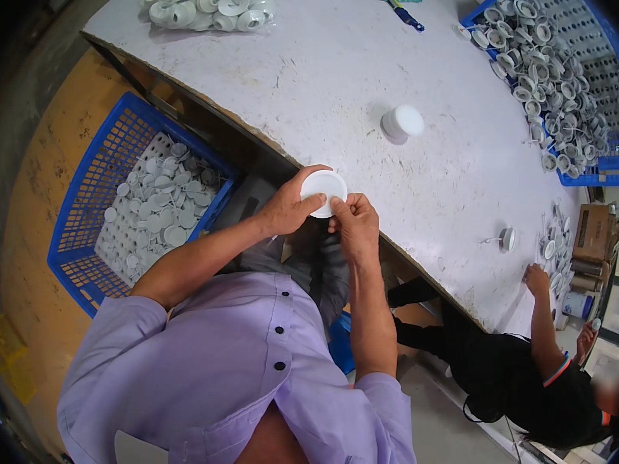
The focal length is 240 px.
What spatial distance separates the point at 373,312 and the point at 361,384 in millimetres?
118

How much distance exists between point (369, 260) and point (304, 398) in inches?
8.52

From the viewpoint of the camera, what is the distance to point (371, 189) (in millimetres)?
414

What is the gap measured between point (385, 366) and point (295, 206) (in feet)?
0.995

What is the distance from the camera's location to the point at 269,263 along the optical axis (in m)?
0.481

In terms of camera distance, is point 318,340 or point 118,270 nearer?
point 318,340

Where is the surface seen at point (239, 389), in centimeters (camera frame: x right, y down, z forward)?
(-6.2, 13.5, 16.5)

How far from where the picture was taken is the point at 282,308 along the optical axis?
0.322 m

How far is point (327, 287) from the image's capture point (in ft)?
1.718

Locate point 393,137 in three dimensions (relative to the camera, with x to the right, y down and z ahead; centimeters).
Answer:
(16.2, -18.7, 41.8)

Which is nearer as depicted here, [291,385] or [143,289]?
[291,385]

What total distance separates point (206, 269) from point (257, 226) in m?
0.100

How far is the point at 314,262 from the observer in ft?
1.815

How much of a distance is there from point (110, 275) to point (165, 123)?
0.824 metres

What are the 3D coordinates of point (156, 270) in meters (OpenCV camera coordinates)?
(-0.221, 0.052, 0.288)

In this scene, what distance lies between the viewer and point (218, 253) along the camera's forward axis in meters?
0.319

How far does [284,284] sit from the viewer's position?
0.389 metres

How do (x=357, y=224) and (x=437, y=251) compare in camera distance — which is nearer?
(x=357, y=224)

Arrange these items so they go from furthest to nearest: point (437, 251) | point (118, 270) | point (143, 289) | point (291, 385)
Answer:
point (118, 270) > point (437, 251) > point (143, 289) > point (291, 385)

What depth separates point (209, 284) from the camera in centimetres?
36.7

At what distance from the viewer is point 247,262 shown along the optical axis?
1.526 feet

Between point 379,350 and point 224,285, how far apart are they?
279mm

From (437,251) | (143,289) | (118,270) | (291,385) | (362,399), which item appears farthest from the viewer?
(118,270)
